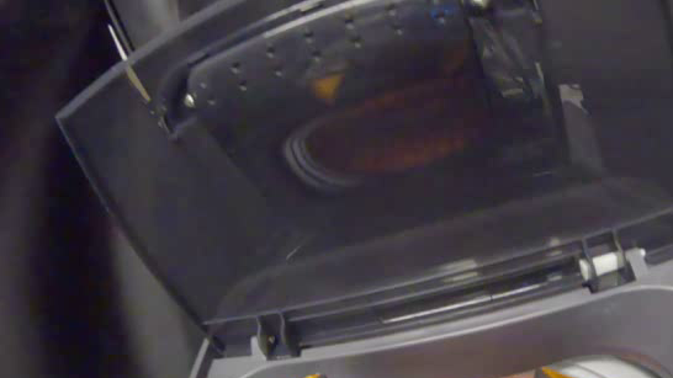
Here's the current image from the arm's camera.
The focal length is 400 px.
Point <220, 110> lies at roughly nineteen centimetres from the camera.
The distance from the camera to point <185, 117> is twenty centimetres.
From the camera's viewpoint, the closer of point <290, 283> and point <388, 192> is point <388, 192>.
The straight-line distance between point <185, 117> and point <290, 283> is thirteen centimetres.
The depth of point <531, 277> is twenty-one centimetres.
